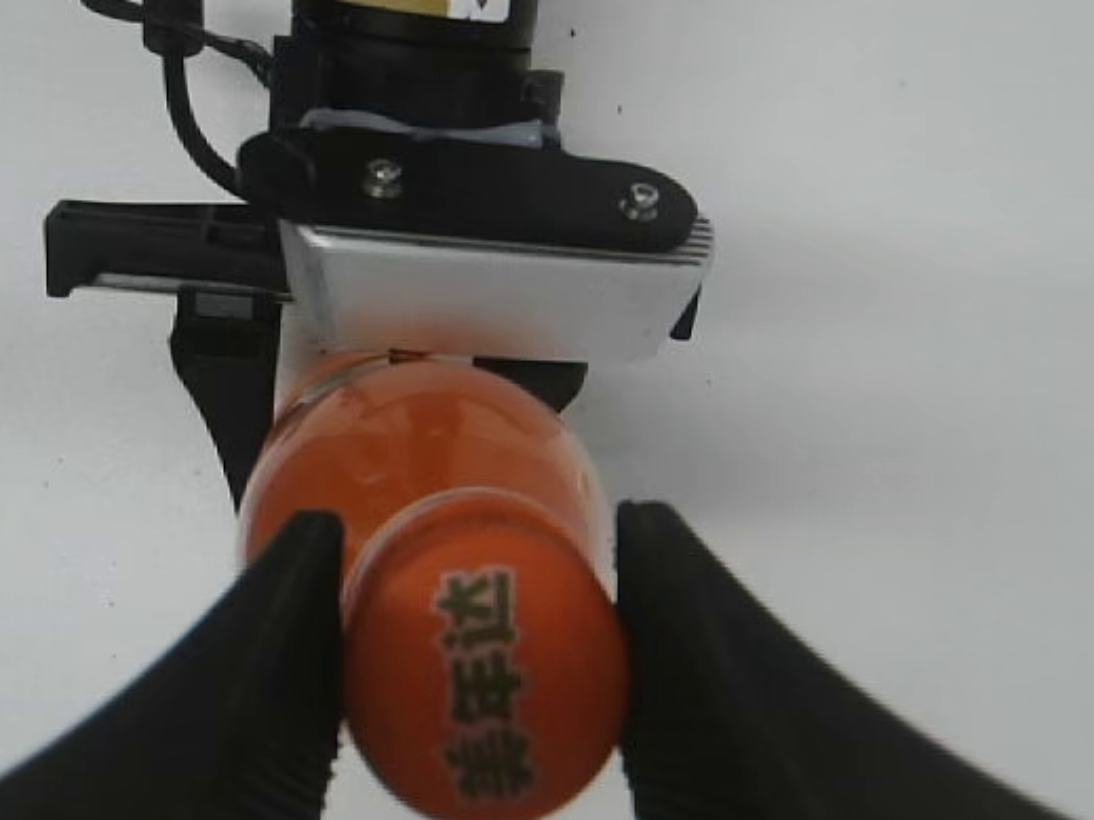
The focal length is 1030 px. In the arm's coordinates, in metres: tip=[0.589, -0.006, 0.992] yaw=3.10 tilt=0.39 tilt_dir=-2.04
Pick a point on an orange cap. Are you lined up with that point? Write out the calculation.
Orange cap: pixel (483, 658)
Where the gripper would land: (482, 584)
Offset right in the picture ≈ -0.004 m
Offset up in the picture ≈ -0.001 m
Picture right, in the arm's axes = (cos(yaw), sin(yaw)) = (cos(3.10), sin(3.10)) = (-0.999, 0.042)
Picture up, in the arm's axes = (-sin(yaw), cos(yaw)) = (-0.042, -0.999)
Move = offset right × picture right + offset up × picture up = -0.004 × (-0.999, 0.042) + (-0.001) × (-0.042, -0.999) = (0.004, 0.001) m
Goal = tip + move = (0.589, -0.006) + (0.004, 0.001) = (0.593, -0.005) m
Length of the move = √(0.004² + 0.001²) = 0.004 m
Lined up (within 0.02 m)? 0.004 < 0.02, so yes
